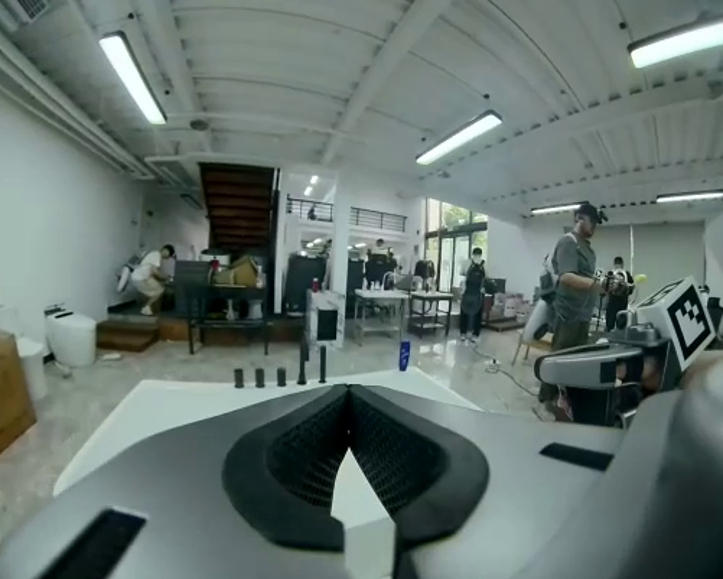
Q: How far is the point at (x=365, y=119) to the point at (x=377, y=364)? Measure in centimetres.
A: It comes to 307 cm.
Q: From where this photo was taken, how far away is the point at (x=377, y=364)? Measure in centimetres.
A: 275 cm or so.
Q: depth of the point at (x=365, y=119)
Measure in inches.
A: 88 in from the camera.
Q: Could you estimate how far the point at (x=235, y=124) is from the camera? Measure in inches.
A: Close to 84 in.
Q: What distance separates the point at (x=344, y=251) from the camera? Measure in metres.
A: The camera is 3.37 m from the point at (x=344, y=251).
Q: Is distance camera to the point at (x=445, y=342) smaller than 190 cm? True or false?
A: false
